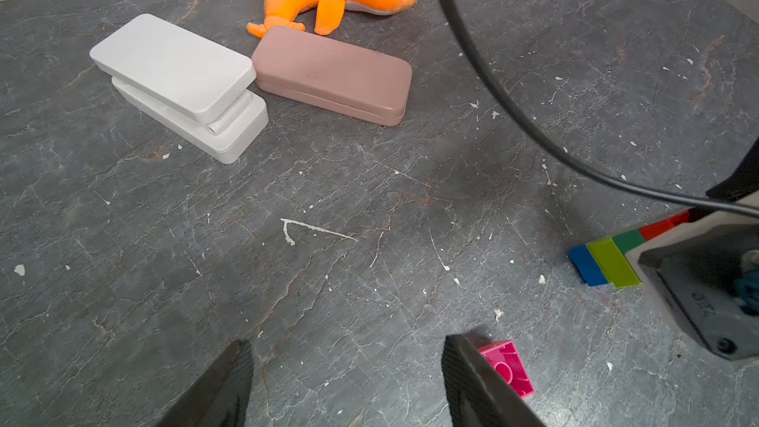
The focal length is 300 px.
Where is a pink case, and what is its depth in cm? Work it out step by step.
Pixel: (338, 76)
Edges: (254, 52), (407, 96)
Size in pixels = √((407 − 254)² + (96 − 52)²) = 159 px
True size ≈ 15.7 cm
Distance from the camera = focal length × true size / size in pixels = 300 × 15.7 / 159 = 29.6 cm
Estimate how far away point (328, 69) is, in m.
0.298
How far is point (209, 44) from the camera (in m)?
0.254
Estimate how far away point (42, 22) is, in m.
0.334
